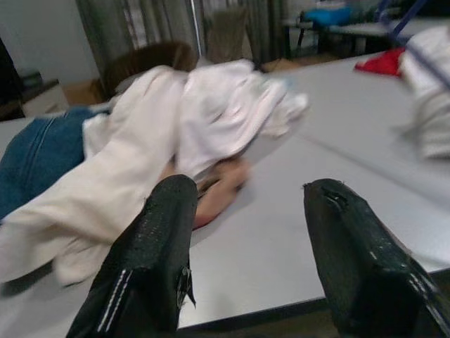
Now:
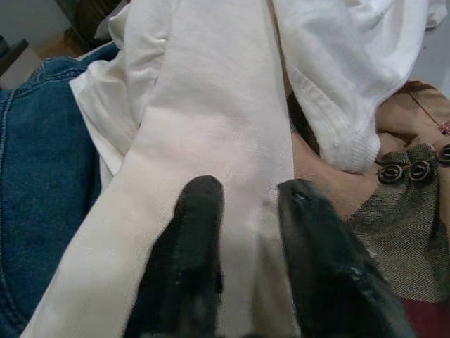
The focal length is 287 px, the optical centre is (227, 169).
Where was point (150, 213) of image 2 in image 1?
[98, 172]
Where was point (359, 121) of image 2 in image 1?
[196, 162]
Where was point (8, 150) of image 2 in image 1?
[45, 144]
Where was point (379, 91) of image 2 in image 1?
[212, 153]
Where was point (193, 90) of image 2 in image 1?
[133, 135]
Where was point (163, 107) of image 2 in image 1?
[119, 139]
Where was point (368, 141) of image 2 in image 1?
[197, 170]
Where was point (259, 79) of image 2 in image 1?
[161, 137]
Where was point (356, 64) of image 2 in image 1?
[203, 140]
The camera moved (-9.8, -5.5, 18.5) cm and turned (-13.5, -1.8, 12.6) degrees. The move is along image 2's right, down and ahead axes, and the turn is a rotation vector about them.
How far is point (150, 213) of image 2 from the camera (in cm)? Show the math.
Match in image 1: (98, 172)
Lens distortion: small
Corrected for the turn = (98, 172) rotated by (13.5, 1.8, -12.6) degrees = (103, 132)
Parallax in y = 132 - 213 = -81 px
Pixels from centre = 132 - 169 = -37 px
Depth = (focal length * move down - pixels from centre * move ahead) / parallax = (287 * (-5.5) - (-37) * 18.5) / (-81) = (-1578.5 - (-684.5)) / (-81) = -894 / (-81) = 11.0 cm
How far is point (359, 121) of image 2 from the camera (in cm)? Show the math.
Match in image 1: (196, 162)
Lens distortion: small
Corrected for the turn = (196, 162) rotated by (13.5, 1.8, -12.6) degrees = (196, 100)
Parallax in x = 196 - 359 = -163 px
Pixels from centre = 196 - 227 = -31 px
Depth = (focal length * move right - pixels from centre * move ahead) / parallax = (287 * (-9.8) - (-31) * 18.5) / (-163) = (-2812.6 - (-573.5)) / (-163) = -2239.1 / (-163) = 13.7 cm
